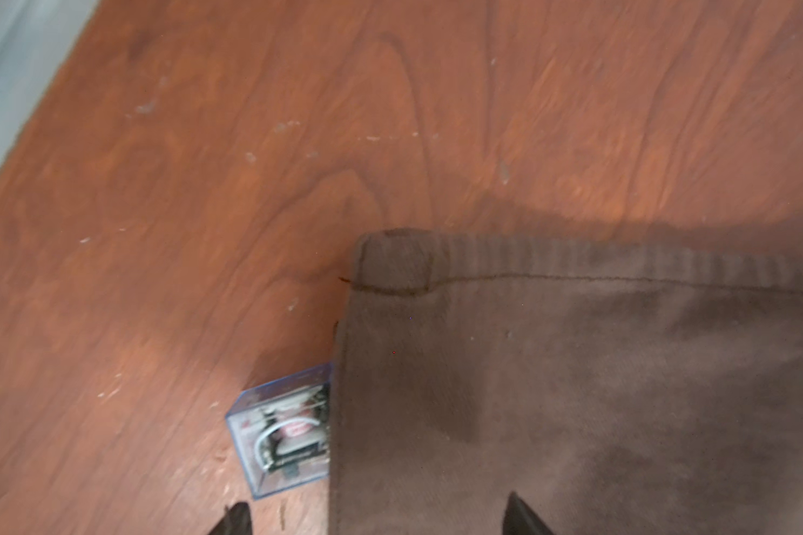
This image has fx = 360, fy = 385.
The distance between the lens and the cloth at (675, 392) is 0.136 meters.
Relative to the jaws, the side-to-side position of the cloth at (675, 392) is 0.110 meters right.
